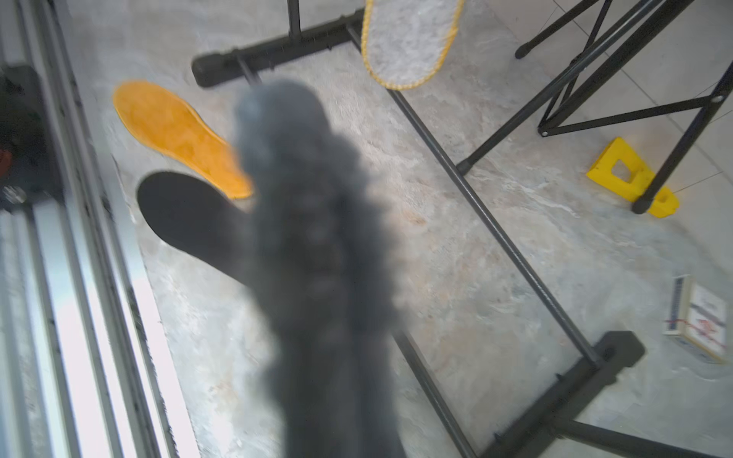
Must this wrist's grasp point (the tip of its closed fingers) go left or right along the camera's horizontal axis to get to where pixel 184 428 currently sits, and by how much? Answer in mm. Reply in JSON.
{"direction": "left", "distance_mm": 168}

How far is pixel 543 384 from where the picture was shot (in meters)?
0.298

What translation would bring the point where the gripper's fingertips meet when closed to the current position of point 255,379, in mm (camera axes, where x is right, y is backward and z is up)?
(-105, -175, -84)

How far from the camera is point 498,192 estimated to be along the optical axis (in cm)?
38.6

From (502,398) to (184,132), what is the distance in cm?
51.1

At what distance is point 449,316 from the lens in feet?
1.029

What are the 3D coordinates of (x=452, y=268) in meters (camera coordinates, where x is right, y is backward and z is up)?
(0.127, -0.335, -0.031)

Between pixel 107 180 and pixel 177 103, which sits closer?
pixel 107 180

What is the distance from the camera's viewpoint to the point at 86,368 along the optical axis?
254 mm

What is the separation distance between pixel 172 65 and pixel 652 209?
781 mm

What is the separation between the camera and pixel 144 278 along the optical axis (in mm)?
291

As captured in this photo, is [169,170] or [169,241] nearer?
[169,241]

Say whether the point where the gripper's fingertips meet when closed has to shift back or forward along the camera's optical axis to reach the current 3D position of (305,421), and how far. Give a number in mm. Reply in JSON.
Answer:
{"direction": "back", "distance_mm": 27}

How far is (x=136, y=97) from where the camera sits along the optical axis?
369 millimetres

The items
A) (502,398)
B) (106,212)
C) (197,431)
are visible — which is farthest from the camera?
(106,212)

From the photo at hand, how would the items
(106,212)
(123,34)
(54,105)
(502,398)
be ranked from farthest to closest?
(123,34), (54,105), (106,212), (502,398)

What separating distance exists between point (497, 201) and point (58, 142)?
23.51 inches

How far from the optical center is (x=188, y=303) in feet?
0.940

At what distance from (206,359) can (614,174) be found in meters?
0.627

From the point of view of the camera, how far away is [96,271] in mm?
286

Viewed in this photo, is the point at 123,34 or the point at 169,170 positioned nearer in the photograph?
the point at 169,170

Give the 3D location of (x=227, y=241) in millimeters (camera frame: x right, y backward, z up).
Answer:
(-153, -308, 1)

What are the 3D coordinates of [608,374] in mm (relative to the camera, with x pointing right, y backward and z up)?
(286, -288, -139)

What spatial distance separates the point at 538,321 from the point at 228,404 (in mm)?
371

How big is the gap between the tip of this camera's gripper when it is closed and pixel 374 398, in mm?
24

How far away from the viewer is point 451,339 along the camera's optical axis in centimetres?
30.5

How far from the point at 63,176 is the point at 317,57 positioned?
386mm
